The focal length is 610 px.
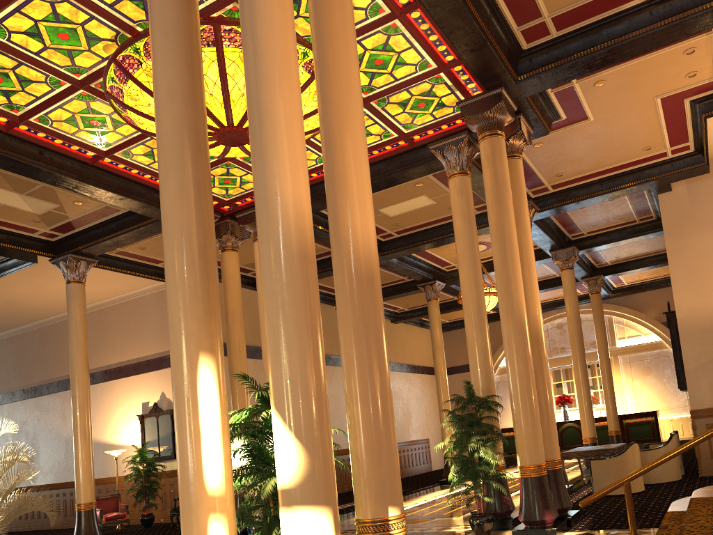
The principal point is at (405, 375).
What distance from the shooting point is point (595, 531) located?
25.0 feet

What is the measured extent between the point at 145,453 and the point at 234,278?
6281mm

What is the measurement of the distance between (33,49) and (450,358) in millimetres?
21388

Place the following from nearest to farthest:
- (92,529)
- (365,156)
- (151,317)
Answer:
(365,156) → (92,529) → (151,317)

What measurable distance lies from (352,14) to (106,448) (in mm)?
15321

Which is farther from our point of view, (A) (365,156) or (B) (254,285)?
(B) (254,285)

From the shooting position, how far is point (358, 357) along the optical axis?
4.32 metres

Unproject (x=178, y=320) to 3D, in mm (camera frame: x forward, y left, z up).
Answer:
(3999, 1495, 365)

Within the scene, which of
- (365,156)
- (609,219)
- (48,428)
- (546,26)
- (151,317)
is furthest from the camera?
(48,428)

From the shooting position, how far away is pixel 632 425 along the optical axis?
2053cm

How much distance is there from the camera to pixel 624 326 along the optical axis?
2349cm

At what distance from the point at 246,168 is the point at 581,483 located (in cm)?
941

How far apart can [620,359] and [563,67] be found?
17.4 meters

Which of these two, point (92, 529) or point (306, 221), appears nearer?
point (306, 221)

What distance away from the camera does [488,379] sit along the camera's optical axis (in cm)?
895

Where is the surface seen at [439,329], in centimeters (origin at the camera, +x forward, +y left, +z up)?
(1763, -100, 133)

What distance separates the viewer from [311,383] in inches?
141

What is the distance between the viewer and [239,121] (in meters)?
7.59

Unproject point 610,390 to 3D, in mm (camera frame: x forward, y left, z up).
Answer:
(19191, -6542, -477)

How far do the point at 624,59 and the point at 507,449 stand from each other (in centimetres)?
1631

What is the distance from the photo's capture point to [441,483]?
17193 millimetres

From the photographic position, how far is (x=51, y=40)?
21.6 feet
